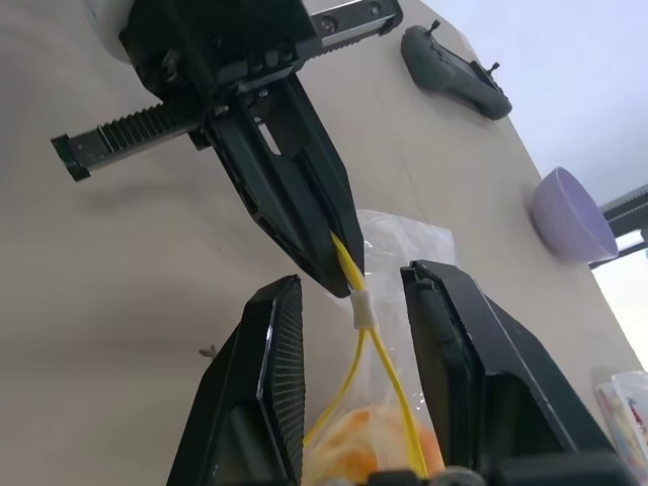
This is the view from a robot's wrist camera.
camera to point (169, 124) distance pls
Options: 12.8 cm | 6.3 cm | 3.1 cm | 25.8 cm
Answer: 12.8 cm
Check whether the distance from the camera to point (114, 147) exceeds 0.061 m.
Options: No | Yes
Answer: Yes
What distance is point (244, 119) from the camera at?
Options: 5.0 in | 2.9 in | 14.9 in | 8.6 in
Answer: 5.0 in
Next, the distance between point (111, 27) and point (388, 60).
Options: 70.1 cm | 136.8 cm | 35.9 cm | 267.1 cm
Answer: 35.9 cm
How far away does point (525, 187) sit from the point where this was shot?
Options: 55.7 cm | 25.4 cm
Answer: 55.7 cm
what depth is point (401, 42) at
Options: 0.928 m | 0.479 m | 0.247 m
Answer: 0.479 m
